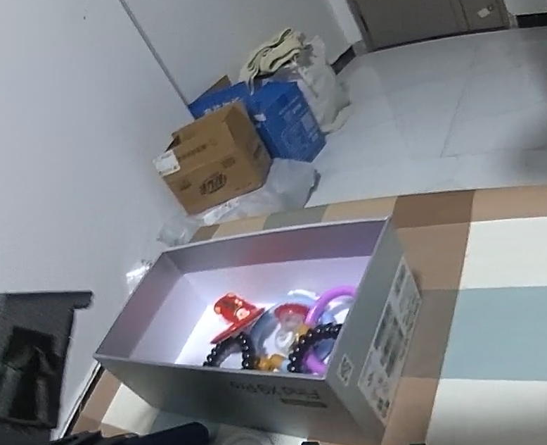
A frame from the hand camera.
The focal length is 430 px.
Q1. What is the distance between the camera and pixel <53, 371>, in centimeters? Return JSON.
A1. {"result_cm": 11.2}

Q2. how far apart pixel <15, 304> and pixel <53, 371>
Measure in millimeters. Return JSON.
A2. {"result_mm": 23}

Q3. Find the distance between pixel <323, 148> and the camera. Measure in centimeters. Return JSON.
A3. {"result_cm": 156.0}

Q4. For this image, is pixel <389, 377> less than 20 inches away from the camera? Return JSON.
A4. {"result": true}

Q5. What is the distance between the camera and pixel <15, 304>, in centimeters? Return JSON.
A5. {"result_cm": 10.9}

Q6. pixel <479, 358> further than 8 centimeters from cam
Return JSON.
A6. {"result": true}

